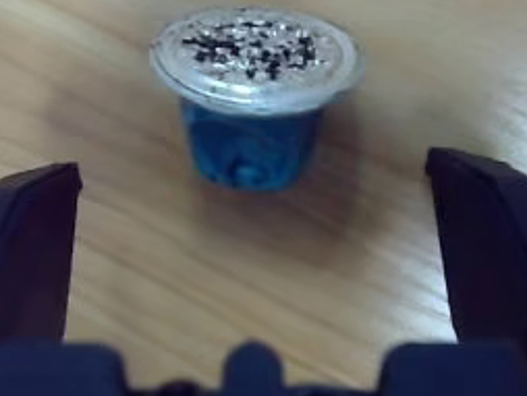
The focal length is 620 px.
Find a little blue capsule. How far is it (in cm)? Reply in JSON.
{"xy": [254, 98], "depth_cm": 9.4}
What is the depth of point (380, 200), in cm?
12.4
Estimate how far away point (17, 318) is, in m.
0.086
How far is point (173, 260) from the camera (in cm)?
14.0
